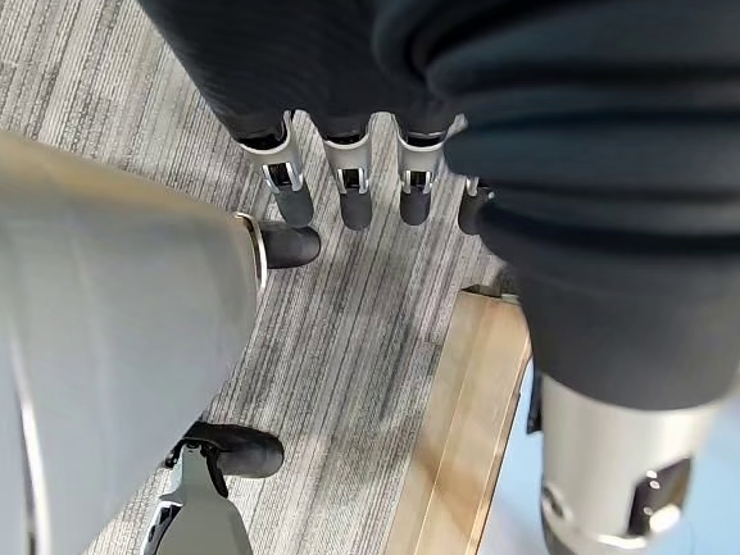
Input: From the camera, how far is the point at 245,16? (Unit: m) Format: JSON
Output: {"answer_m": 0.07}
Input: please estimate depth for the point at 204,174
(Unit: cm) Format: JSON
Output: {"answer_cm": 54}
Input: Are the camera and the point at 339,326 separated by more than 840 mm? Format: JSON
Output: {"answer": false}
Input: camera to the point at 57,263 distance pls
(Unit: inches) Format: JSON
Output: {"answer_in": 4}
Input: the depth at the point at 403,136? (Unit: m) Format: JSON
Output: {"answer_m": 0.14}
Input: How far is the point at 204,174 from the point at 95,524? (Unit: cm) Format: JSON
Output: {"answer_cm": 51}
